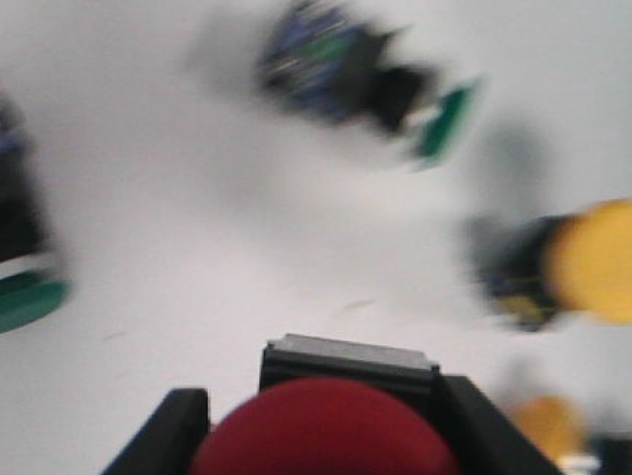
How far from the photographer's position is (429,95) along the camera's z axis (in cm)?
27.1

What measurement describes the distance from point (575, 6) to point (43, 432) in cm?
28.2

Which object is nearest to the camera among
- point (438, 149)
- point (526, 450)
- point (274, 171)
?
point (526, 450)

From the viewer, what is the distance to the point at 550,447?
0.263 m

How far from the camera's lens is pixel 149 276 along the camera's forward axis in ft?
0.931

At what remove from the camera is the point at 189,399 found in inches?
3.89

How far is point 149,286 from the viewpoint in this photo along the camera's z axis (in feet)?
0.930

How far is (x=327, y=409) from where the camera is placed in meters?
0.088

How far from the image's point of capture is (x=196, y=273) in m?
0.286

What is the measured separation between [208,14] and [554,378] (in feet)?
0.685

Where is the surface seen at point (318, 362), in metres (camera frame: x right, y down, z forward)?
(0.000, 0.018, 0.107)

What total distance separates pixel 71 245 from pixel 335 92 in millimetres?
116

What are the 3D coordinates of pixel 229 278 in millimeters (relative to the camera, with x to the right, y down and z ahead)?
(-34, 16, 288)

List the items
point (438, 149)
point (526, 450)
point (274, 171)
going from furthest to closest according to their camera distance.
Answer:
point (274, 171) → point (438, 149) → point (526, 450)

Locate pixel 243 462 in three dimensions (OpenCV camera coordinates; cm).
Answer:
(-0.8, 2.6, 8.6)

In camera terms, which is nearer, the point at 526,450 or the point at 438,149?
the point at 526,450

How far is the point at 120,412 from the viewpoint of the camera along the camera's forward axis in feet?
0.917

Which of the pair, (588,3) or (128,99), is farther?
(588,3)

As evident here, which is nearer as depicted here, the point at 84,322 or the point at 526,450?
the point at 526,450

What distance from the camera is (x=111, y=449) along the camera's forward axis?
0.278 metres

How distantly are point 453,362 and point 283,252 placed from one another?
8.3cm

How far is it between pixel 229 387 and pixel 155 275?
0.052m
